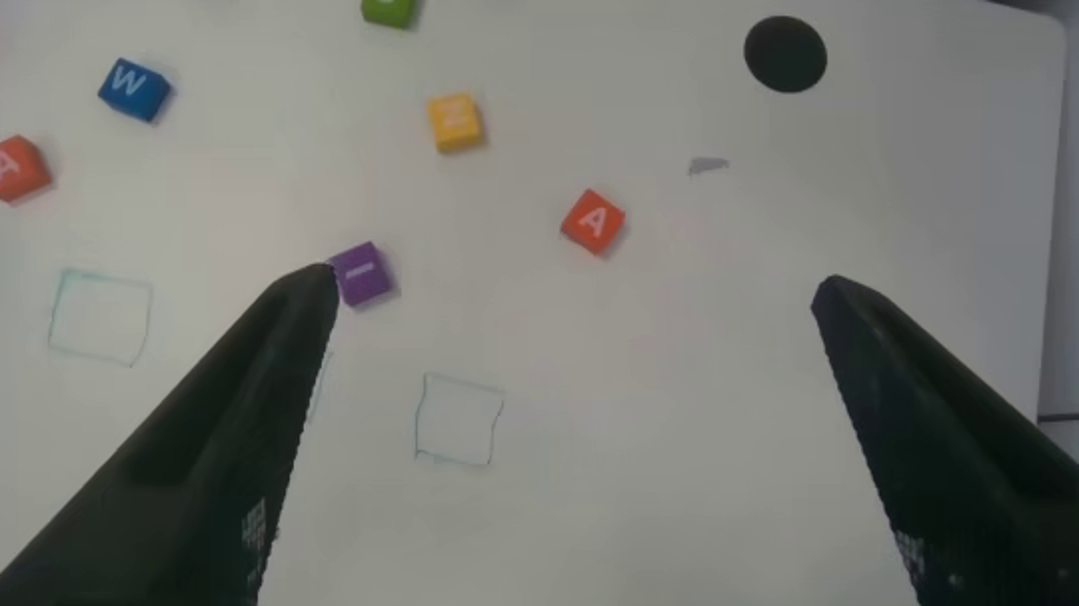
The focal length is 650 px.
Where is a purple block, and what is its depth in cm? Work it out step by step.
Position in the image: (358, 265)
Opposite edges: (351, 248), (370, 298)
Size in pixels = sqrt((370 - 351)**2 + (298 - 248)**2) = 53 px
Physical size ~ 3.3 cm
Depth = focal length * physical size / size in pixels = 650 * 3.3 / 53 = 40.5 cm
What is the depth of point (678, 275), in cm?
42.2
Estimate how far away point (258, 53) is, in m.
0.432
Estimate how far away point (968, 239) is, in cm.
43.7
